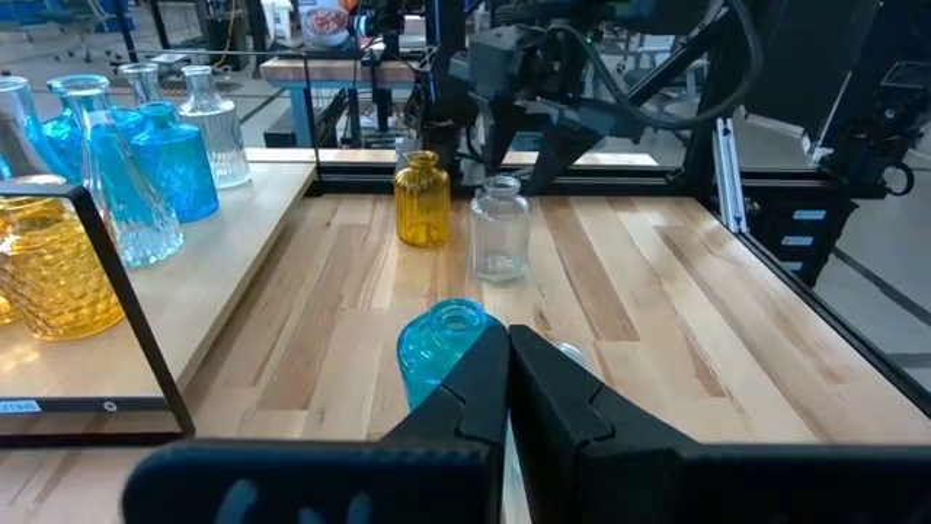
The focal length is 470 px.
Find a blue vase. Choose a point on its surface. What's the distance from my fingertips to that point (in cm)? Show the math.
Where the fingertips would meet: pixel (512, 348), depth ~ 11.0 cm
Blue vase: pixel (169, 150), depth ~ 44.3 cm
Ahead = object depth - fingertip depth = 44.3 - 11.0 = 33.3 cm
Right of the fingertips ~ -29.4 cm
Down from the fingertips ~ -12.8 cm
Total distance = sqrt(ahead**2 + right**2 + down**2) = sqrt(33.3**2 + (-29.4)**2 + (-12.8)**2) = 46.2 cm
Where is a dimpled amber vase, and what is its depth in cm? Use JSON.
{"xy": [56, 288], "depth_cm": 31.0}
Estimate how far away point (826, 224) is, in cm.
67.8
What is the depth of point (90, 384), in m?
0.29
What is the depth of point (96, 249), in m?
0.23
